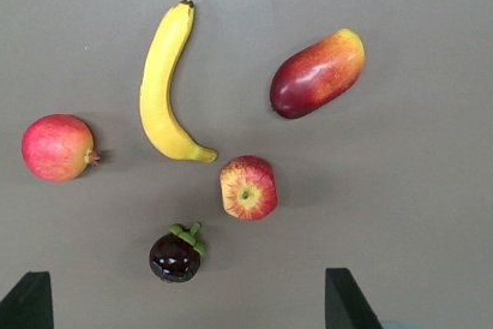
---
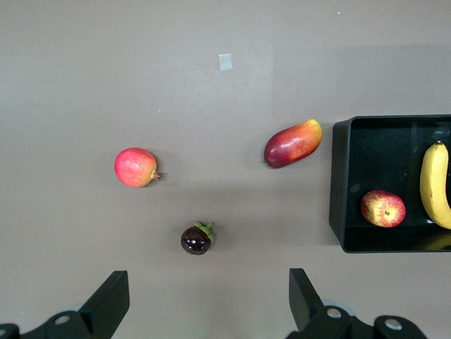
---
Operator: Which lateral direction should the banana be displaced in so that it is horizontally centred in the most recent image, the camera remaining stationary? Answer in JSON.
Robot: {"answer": "left"}
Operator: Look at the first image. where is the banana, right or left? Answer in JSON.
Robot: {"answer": "left"}
